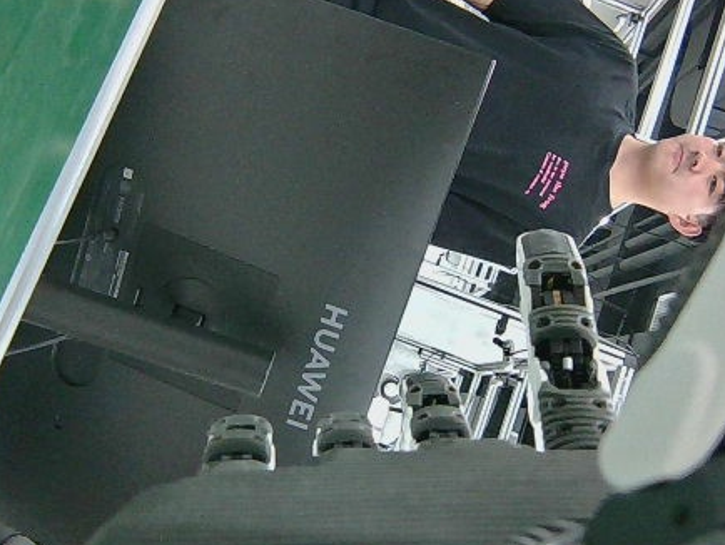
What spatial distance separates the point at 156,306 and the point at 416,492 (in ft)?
1.864

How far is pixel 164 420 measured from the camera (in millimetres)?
655

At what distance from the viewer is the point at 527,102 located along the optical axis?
1.356 meters

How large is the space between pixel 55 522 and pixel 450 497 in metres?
0.696

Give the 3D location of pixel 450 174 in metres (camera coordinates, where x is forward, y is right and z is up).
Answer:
(0.579, 0.066, 0.074)

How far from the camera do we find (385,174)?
583 mm

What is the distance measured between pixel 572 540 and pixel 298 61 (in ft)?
1.768

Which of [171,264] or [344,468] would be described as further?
[171,264]

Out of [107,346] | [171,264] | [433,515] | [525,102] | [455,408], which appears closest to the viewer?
[433,515]

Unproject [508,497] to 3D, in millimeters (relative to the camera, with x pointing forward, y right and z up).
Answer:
(97, 18, -28)

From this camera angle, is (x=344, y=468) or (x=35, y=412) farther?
(x=35, y=412)

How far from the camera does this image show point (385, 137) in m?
0.579

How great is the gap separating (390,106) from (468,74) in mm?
62

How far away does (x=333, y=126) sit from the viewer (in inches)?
23.05

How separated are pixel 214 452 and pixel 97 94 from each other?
127 millimetres

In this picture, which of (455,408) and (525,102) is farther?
(525,102)

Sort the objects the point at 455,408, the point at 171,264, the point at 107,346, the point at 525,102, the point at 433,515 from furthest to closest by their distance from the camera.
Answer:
the point at 525,102 → the point at 171,264 → the point at 107,346 → the point at 455,408 → the point at 433,515

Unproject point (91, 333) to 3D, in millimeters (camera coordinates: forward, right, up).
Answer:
(552, -191, -43)

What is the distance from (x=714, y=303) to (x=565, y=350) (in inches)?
4.76

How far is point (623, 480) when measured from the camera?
82 millimetres

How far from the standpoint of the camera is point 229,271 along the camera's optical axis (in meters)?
0.621

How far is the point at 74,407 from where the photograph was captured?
67.5 centimetres

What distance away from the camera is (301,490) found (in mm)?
101
